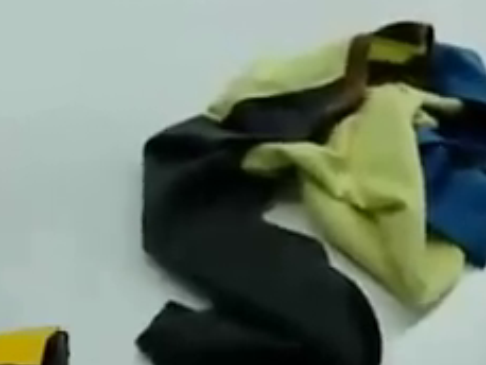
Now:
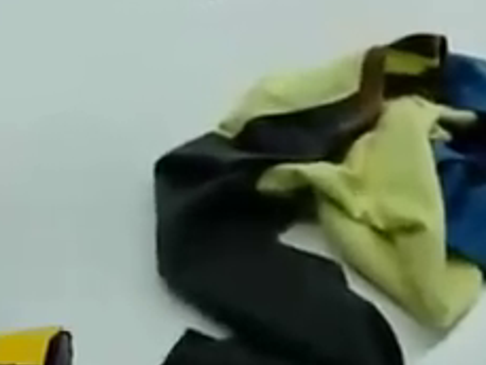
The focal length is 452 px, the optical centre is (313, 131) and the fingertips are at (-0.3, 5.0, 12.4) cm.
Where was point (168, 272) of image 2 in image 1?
[153, 247]
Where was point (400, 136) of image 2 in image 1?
[383, 120]
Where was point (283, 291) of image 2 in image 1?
[265, 267]
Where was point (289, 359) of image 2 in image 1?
[269, 332]
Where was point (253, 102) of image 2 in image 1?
[242, 87]
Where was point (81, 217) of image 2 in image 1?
[71, 197]
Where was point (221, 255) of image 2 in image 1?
[205, 231]
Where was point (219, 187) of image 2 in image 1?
[205, 166]
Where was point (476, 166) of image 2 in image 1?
[459, 150]
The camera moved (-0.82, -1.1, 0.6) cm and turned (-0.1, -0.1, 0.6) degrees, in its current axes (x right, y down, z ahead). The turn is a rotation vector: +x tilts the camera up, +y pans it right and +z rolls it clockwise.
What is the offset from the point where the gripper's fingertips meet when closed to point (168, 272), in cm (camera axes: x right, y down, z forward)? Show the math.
Match in image 1: (153, 247)
Lens distortion: too large to triangulate
Depth by eye: about 20.9 cm
Right of the camera: about -7.2 cm
Down from the camera: about 7.0 cm
Offset = (right, down, depth) - fingertips = (-7.2, 7.0, 20.9) - (-0.3, 5.0, 12.4) = (-6.9, 2.0, 8.5) cm
If I closed now, would that point be between the fingertips? no
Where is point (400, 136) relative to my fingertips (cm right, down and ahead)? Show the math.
Match in image 1: (383, 120)
Lens distortion: small
Corrected for the turn = (383, 120) rotated by (0.1, 0.1, -0.6) degrees = (384, 118)
Parallax in y = 118 - 136 = -18 px
Pixels from centre = 118 - 131 = -13 px
Depth = (focal length * move down - pixels from centre * move ahead) / parallax = (452 * (-1.1) - (-13) * 0.6) / (-18) = (-497.2 - (-7.8)) / (-18) = -489.4 / (-18) = 27.2 cm
Right of the camera = (x - centre x) * depth / focal length = (400 - 313) * 27.2 / 452 = 5.2 cm
Down from the camera = (y - centre y) * depth / focal length = (136 - 131) * 27.2 / 452 = 0.3 cm
Offset = (right, down, depth) - fingertips = (5.2, 0.3, 27.2) - (-0.3, 5.0, 12.4) = (5.5, -4.7, 14.8) cm
If I closed now, would that point be between the fingertips? no
